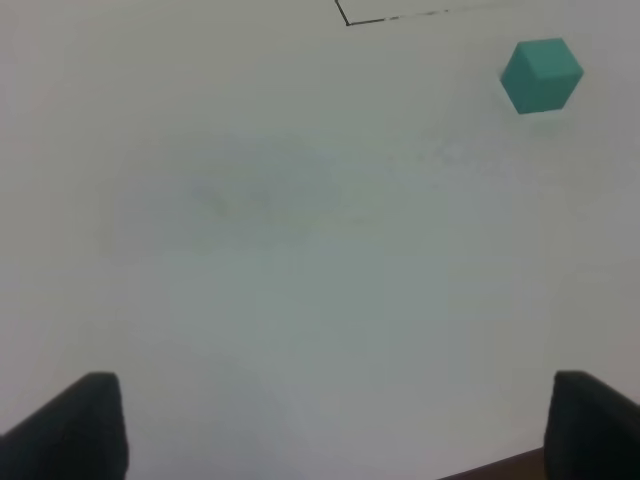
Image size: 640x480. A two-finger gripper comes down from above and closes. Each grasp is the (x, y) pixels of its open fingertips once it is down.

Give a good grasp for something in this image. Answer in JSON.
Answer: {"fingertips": [[508, 56], [572, 114]]}

